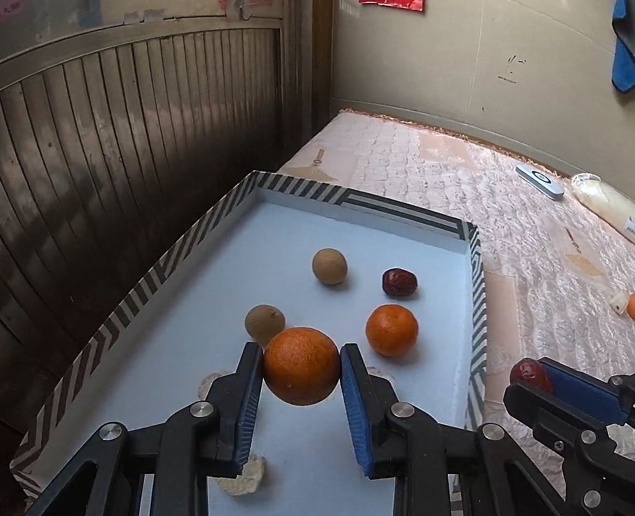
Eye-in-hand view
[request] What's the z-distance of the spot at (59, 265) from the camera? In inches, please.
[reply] 8.1 in
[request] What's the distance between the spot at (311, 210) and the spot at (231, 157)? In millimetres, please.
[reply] 257 mm
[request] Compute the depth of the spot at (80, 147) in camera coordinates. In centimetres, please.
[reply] 20.2 cm
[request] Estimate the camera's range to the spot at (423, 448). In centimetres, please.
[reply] 6.1 cm
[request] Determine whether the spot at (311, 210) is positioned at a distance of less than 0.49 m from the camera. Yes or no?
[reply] Yes
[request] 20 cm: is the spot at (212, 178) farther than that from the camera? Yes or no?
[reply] Yes
